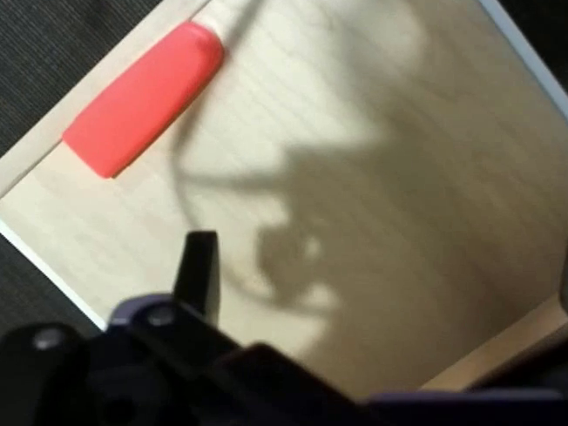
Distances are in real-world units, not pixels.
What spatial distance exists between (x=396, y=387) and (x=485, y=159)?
0.177 meters

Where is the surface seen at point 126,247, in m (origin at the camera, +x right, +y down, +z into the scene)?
(-0.109, 0.024, 0.444)

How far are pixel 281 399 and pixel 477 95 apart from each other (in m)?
0.336

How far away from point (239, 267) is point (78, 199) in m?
0.119

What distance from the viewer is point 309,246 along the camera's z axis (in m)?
0.432

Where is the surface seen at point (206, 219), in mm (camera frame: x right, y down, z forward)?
(-53, 5, 431)

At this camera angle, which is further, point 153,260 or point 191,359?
point 153,260

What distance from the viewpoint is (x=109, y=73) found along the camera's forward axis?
0.395 metres

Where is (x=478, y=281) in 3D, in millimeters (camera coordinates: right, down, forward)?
(130, 46, 430)

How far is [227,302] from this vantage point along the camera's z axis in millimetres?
453

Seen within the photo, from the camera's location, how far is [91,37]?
1080 mm

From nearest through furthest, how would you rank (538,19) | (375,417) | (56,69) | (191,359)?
(375,417), (191,359), (538,19), (56,69)

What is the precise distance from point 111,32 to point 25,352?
105.7 centimetres

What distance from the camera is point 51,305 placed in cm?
127.6

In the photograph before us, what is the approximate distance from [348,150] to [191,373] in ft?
1.048

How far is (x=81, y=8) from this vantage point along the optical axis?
106.3 centimetres

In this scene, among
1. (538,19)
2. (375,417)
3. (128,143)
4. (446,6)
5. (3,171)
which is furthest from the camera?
(538,19)

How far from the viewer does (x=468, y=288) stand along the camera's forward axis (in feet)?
1.420

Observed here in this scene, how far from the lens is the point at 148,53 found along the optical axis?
37.5 cm

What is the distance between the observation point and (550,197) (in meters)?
0.406

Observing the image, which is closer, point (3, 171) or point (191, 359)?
point (191, 359)

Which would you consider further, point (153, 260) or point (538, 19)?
point (538, 19)

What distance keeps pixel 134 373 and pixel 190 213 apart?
0.322 m
